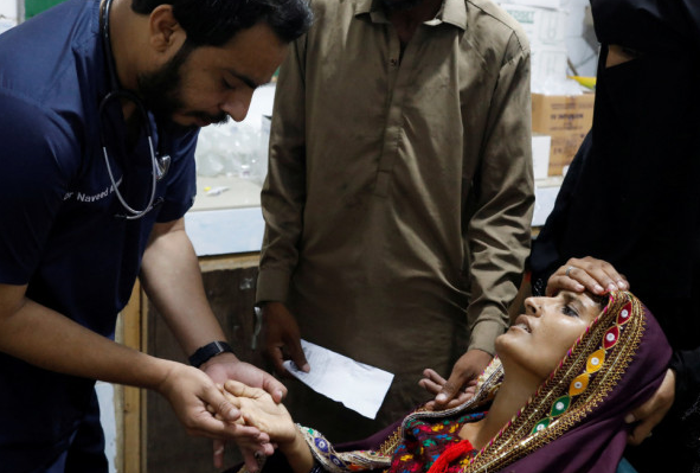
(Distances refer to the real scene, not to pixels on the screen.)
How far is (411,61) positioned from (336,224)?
442 millimetres

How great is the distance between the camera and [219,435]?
1.57 metres

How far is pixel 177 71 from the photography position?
1.37 m

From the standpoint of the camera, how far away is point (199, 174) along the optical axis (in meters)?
3.22

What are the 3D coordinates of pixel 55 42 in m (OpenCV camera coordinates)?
(-0.49, -0.32, 1.37)

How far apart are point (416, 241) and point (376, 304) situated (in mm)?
194

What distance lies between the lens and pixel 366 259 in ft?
6.84

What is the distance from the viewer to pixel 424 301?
83.4 inches

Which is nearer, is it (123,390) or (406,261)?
(406,261)

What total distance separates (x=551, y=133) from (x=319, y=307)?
1.80m

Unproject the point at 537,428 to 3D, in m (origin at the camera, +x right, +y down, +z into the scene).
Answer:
(0.37, 0.38, 1.67)

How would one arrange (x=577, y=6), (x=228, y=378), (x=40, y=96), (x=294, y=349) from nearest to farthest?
(x=40, y=96)
(x=228, y=378)
(x=294, y=349)
(x=577, y=6)

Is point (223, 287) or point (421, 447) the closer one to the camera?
point (421, 447)

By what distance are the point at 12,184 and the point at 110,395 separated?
176cm

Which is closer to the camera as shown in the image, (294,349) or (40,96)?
(40,96)

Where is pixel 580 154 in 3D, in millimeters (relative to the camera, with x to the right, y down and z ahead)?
(576, -204, 2082)

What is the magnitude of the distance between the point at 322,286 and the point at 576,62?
8.42ft

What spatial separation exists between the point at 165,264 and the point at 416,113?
68cm

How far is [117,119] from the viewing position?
143 centimetres

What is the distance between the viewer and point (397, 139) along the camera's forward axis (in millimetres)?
2005

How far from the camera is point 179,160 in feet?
5.63

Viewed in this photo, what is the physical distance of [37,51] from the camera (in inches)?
52.5

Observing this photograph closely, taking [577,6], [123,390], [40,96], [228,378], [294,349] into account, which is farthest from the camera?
[577,6]
